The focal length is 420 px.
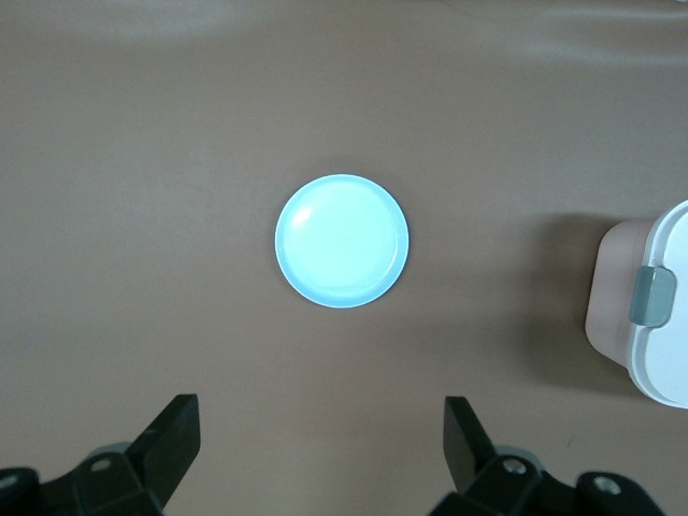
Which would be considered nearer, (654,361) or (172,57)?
(654,361)

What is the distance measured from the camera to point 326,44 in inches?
22.83

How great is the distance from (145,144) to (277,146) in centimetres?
18.8

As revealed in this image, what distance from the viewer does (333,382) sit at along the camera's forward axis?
24.15 inches

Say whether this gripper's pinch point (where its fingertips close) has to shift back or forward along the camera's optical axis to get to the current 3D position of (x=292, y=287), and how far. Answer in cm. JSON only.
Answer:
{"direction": "forward", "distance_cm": 43.9}

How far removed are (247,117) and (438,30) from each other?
29.4 cm

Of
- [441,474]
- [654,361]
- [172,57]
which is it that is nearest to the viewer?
[654,361]

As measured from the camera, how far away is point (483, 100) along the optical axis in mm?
587

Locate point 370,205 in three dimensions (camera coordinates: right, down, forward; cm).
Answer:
(3.2, -8.0, 58.9)

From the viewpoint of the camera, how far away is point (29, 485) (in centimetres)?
9.8

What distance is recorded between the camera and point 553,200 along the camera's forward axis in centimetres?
59.7

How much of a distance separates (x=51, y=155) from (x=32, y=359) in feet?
0.98

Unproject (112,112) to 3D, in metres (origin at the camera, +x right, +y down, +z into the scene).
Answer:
(-0.333, -0.213, 0.585)

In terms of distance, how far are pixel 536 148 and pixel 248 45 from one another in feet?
1.42

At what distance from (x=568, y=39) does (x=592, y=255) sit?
1.012 feet

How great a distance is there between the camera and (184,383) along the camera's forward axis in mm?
612

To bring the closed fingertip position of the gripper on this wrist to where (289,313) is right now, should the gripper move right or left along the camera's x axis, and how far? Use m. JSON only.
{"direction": "left", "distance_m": 0.073}

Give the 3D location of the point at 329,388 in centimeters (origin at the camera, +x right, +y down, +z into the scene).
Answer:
(-2.6, 18.6, 61.4)

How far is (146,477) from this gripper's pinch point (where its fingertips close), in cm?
6.7

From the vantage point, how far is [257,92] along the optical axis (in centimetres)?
58.4

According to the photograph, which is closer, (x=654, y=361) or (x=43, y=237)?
(x=654, y=361)

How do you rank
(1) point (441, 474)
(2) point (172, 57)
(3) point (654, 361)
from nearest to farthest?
(3) point (654, 361), (2) point (172, 57), (1) point (441, 474)

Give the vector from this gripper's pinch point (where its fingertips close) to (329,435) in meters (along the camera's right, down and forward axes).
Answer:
(-0.016, 0.196, 0.455)

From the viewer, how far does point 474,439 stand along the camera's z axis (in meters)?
0.12

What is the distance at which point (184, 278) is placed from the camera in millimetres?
602

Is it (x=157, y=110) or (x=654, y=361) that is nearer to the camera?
(x=654, y=361)

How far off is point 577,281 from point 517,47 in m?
0.34
